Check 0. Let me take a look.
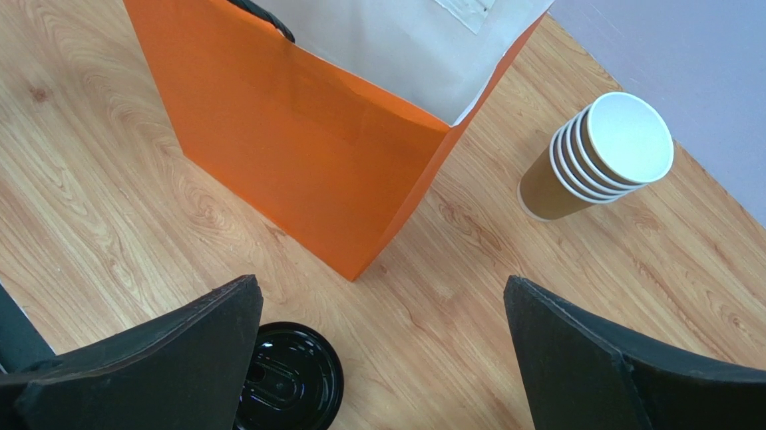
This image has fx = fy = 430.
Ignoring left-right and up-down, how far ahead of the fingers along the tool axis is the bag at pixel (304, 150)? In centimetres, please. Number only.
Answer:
11.9
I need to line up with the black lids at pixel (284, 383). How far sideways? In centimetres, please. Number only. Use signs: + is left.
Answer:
7.4
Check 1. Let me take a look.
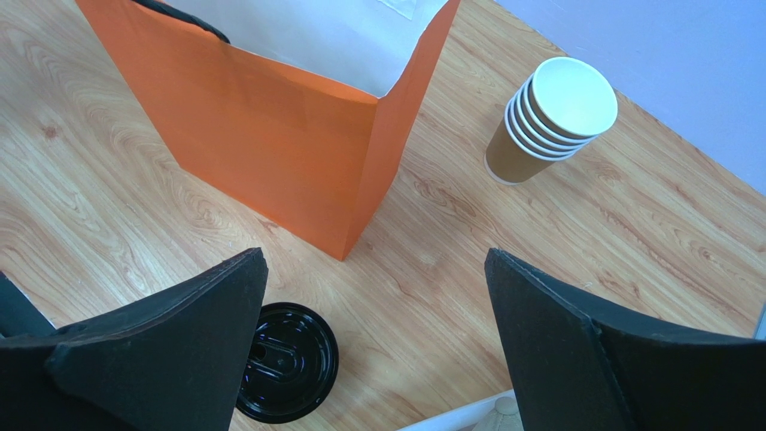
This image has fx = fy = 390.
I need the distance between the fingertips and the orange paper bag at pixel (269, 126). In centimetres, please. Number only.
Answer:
12.5
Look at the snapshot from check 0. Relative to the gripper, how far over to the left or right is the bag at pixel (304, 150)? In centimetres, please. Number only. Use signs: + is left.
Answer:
4.7
